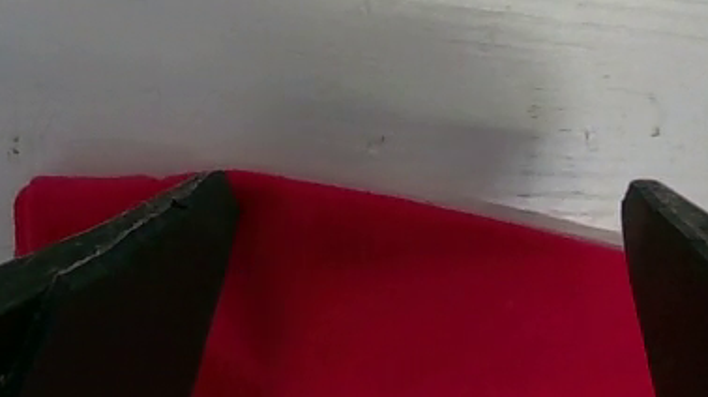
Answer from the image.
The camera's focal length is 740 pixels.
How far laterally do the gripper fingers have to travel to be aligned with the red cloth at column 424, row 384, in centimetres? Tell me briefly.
Something like 0.1 cm to the left.

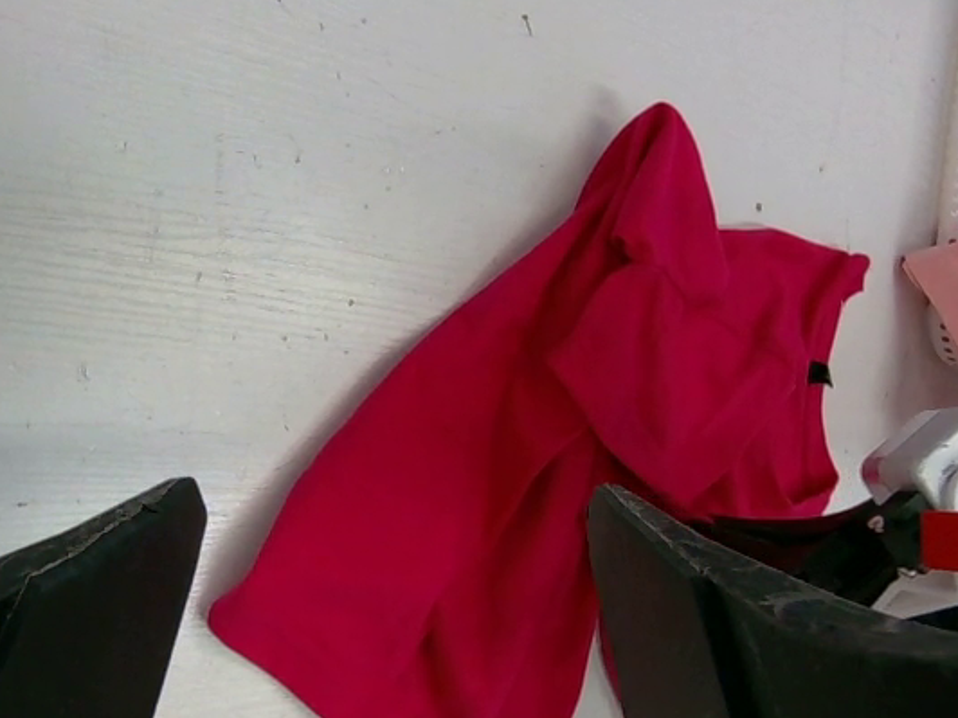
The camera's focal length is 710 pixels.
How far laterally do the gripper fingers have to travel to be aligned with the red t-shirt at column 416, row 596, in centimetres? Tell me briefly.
Something like 0.5 cm to the right.

